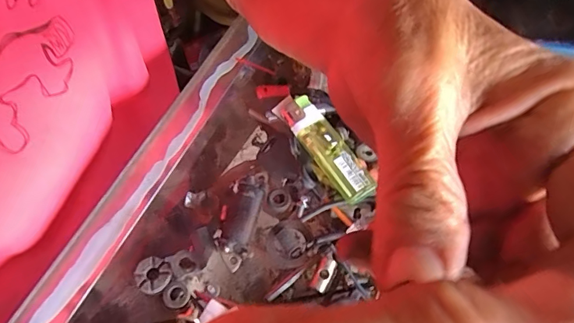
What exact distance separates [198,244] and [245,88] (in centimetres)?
13.0

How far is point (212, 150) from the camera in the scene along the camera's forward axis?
326 mm

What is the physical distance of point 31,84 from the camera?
278 millimetres

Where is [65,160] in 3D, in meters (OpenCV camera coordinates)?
(-0.153, -0.001, 0.307)

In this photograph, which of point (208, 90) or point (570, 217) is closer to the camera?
point (570, 217)

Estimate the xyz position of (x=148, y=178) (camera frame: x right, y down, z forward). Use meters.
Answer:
(-0.099, 0.012, 0.317)

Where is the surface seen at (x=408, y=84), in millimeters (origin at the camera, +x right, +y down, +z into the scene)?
(31, -19, 113)

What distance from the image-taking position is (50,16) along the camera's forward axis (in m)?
0.269

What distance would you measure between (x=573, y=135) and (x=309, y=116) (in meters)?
0.201

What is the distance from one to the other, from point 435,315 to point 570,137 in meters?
0.071

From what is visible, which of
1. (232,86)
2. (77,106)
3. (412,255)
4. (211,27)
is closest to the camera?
(412,255)

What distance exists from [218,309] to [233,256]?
3.3cm

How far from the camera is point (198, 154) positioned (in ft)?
1.068

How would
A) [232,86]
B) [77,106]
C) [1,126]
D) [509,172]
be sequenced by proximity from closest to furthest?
[509,172]
[1,126]
[77,106]
[232,86]

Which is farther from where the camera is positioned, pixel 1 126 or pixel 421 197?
pixel 1 126

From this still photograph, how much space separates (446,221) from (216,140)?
24.4cm

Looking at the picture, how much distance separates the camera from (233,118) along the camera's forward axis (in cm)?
33.9

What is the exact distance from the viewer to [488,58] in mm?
123

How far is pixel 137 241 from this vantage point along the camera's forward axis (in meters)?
0.294

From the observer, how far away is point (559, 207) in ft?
0.375

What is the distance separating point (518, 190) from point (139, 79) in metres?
0.314

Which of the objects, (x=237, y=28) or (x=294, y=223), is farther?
(x=237, y=28)

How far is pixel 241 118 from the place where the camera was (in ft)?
1.105
